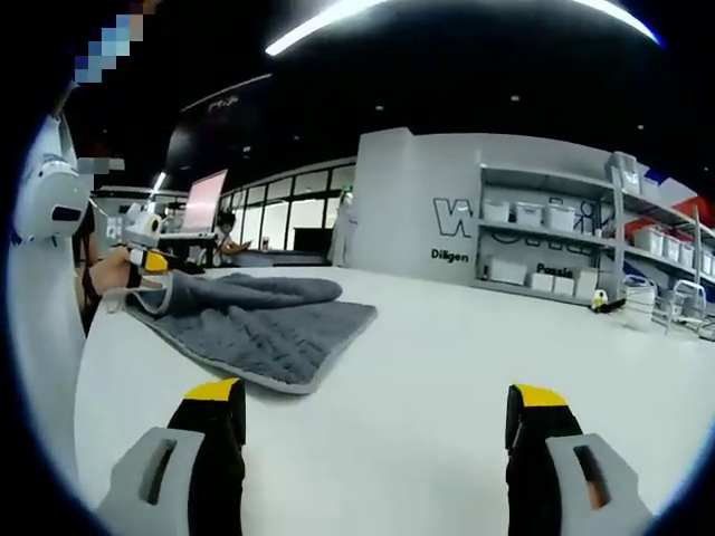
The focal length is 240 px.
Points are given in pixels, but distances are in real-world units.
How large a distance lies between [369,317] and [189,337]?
26.1 centimetres

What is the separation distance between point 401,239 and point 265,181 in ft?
13.471

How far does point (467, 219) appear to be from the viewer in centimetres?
251.8

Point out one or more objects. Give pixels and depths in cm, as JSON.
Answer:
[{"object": "towel", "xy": [263, 317], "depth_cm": 27.9}, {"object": "bare table", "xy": [447, 346], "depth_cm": 28.5}]

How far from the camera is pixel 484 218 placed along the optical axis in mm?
2013

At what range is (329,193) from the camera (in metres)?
4.067

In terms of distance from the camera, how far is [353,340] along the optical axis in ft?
0.928

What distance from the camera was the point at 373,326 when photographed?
347mm

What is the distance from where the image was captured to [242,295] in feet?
0.990

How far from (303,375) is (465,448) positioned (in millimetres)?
128

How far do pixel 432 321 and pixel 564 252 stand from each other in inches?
100.47

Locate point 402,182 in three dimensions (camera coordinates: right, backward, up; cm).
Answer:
(40.2, -274.1, 120.8)

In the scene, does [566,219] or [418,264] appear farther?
[418,264]

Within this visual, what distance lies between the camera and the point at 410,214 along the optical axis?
2825 mm

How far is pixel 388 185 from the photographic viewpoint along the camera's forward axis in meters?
2.811

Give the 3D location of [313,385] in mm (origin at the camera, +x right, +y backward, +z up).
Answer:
(-44, -166, -81)

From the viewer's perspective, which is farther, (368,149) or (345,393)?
(368,149)

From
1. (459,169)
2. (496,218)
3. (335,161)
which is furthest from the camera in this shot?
(335,161)
